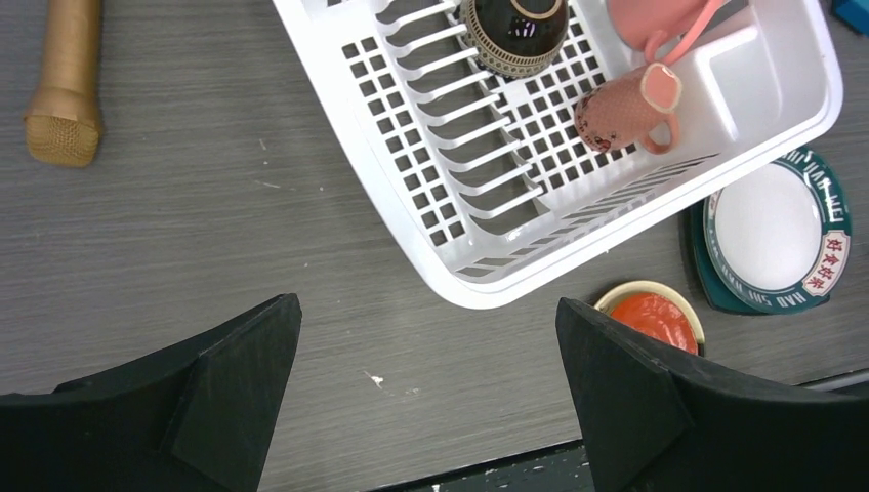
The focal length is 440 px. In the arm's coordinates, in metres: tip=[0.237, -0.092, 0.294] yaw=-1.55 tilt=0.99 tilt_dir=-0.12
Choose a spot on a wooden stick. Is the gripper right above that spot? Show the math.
Wooden stick: pixel (63, 92)
Where the gripper would land: (367, 296)
Error right in the picture ~ -0.242 m
Error up in the picture ~ 0.158 m
Picture right, in the arm's axes = (cos(yaw), sin(yaw)) = (cos(-1.55), sin(-1.55)) = (0.021, -1.000)
Picture up, in the arm's axes = (-sin(yaw), cos(yaw)) = (1.000, 0.021)
Move = error right * picture right + error up * picture up = -0.242 * (0.021, -1.000) + 0.158 * (1.000, 0.021) = (0.153, 0.245) m
Goal = tip + move = (0.237, -0.092) + (0.153, 0.245) = (0.390, 0.153) m
Length of the move = sqrt(0.153**2 + 0.245**2) = 0.289 m
Lined up (within 0.02 m)? 0.289 >= 0.02, so no
